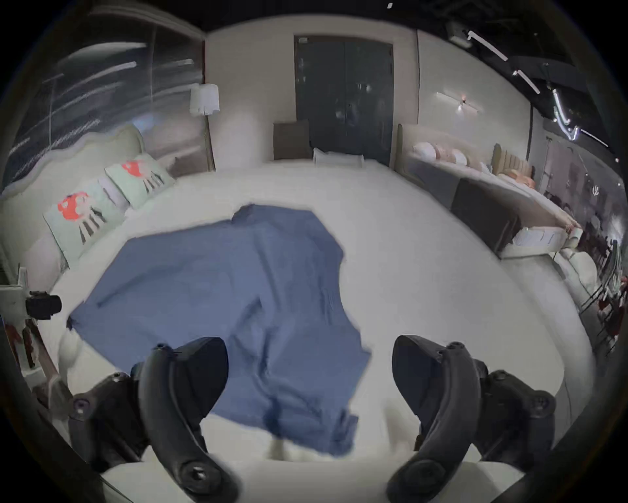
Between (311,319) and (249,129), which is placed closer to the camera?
(311,319)

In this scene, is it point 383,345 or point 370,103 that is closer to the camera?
point 383,345

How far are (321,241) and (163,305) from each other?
32.2cm

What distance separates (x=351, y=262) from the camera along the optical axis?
0.323m

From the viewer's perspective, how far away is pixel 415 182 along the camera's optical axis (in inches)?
83.48

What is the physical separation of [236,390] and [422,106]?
3534 millimetres

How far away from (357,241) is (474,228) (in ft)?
4.778

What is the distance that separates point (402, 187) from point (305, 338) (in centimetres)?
73.6

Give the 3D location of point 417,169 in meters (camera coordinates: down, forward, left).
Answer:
(-1.080, 2.025, -1.351)

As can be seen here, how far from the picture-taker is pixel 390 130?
2.329 meters

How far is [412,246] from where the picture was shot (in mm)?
361

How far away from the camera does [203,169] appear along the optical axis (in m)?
2.227

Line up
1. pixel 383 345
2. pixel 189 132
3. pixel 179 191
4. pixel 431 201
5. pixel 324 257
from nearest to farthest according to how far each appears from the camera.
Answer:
pixel 383 345, pixel 324 257, pixel 431 201, pixel 179 191, pixel 189 132

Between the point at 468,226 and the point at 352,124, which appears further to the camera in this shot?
the point at 352,124

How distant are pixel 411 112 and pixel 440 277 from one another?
3150 millimetres

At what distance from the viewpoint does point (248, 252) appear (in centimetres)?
34.3

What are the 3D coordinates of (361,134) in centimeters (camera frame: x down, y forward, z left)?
(-178.0, 239.7, -72.0)

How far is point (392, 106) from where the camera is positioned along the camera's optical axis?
2082 millimetres

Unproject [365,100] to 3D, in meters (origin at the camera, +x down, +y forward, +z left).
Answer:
(-2.227, 2.061, -0.759)

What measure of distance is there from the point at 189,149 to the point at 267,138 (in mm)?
1120

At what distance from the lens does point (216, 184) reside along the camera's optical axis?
836mm

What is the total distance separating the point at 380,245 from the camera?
1.191 ft

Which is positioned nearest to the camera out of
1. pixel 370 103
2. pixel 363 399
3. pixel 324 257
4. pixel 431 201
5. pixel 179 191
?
pixel 363 399
